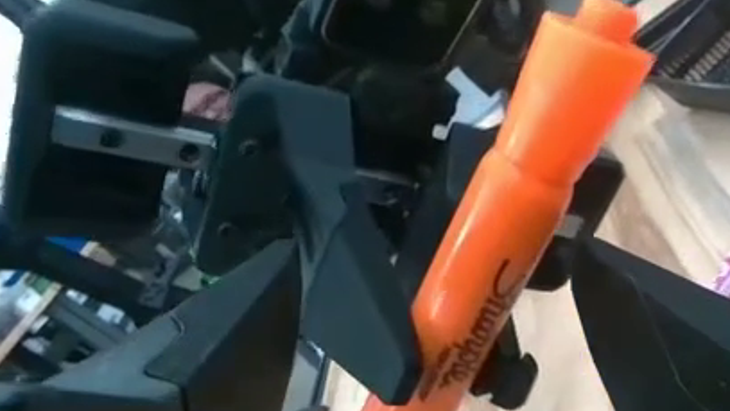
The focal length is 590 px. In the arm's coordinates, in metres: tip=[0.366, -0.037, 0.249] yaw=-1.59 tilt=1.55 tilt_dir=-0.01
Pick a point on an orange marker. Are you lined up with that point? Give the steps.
Orange marker: at (583, 70)
Where the gripper would land, going straight down: (439, 259)
Gap right in the image ≈ 0.039 m
Gap up in the image ≈ -0.008 m (as if seen from straight overhead; perspective puts the point's pixel above the landing spot)
Image right, in the arm's axes = (cos(yaw), sin(yaw)) = (cos(-1.59), sin(-1.59)) = (-0.019, -1.000)
Image up, in the arm's axes = (-sin(yaw), cos(yaw)) = (1.000, -0.019)
Move = gap right × image right + gap up × image up = 0.039 × (-0.019, -1.000) + (-0.008) × (1.000, -0.019) = (-0.009, -0.039) m
Target = tip + move = (0.366, -0.037) + (-0.009, -0.039) = (0.357, -0.076) m
Distance to move = √((-0.009)² + (-0.039)²) = 0.040 m
Lined up (within 0.02 m)? 0.040 ≥ 0.02, so no
